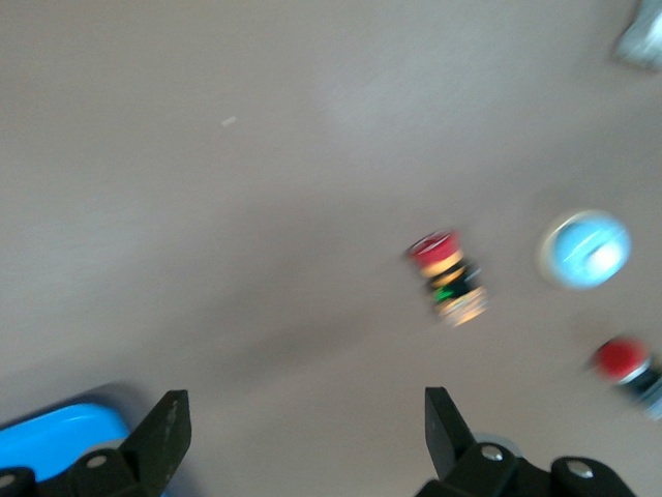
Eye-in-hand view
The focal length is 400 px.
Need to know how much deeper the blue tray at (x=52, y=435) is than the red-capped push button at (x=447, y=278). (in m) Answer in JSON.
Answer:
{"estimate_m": 0.058}
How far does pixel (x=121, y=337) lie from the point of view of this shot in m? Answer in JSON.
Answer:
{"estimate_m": 0.388}
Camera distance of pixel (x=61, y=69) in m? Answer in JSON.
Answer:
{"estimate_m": 0.336}
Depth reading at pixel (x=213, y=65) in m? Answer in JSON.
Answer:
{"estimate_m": 0.335}
